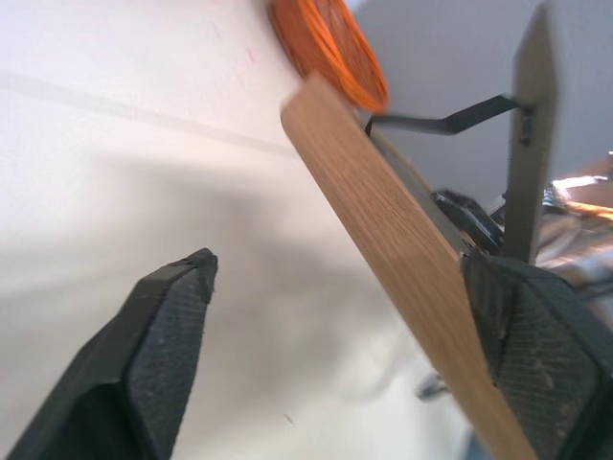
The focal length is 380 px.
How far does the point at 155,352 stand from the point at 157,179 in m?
0.170

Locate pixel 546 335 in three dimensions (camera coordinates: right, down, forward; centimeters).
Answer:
(4.2, 1.8, 6.5)

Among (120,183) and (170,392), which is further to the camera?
(120,183)

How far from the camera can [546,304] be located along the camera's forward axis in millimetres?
66

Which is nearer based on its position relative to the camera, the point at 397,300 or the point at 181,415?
the point at 181,415

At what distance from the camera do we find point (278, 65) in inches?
17.66

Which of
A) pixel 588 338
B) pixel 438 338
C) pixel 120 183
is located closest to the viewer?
pixel 588 338

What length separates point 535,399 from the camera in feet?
0.221

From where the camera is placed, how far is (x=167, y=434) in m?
0.069

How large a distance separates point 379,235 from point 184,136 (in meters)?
0.176

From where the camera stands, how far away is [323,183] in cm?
14.5

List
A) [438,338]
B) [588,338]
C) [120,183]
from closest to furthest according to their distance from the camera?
[588,338] < [438,338] < [120,183]

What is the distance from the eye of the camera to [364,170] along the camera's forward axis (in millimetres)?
137

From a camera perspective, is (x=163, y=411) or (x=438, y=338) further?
(x=438, y=338)

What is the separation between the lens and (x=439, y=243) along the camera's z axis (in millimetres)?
118

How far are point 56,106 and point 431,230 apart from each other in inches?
7.33

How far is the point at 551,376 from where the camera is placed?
0.064 meters

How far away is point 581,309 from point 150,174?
20.7 centimetres

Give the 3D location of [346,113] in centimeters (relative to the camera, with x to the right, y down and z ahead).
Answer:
(1.5, -4.5, 14.5)

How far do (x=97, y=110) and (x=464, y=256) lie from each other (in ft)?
0.661

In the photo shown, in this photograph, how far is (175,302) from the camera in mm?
75

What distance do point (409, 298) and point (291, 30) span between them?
44.9cm

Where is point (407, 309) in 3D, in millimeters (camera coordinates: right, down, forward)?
(31, 24, 118)
